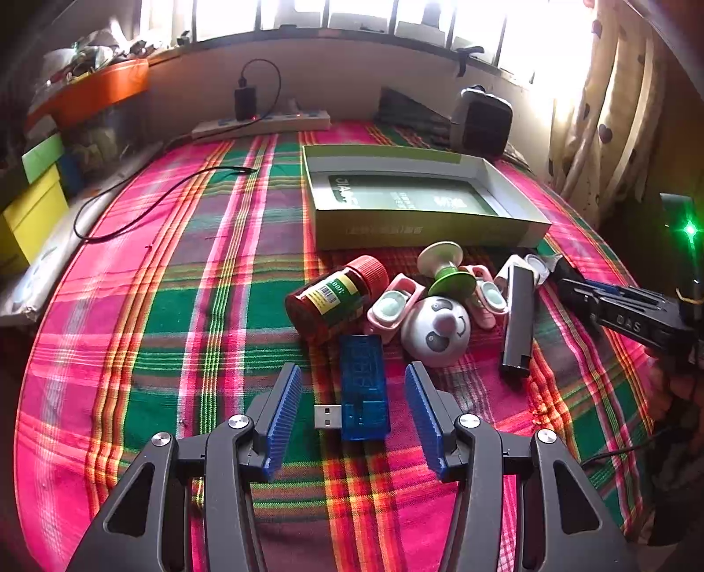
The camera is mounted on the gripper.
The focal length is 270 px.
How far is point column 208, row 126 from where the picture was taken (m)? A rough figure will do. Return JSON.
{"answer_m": 0.38}
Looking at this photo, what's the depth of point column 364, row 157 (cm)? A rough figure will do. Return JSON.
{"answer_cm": 28}
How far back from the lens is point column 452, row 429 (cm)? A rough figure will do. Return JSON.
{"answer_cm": 7}
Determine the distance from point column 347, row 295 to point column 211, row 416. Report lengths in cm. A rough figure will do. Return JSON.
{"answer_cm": 10}
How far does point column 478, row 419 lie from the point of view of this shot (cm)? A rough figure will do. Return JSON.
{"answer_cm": 7}
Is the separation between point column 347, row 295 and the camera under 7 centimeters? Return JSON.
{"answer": false}
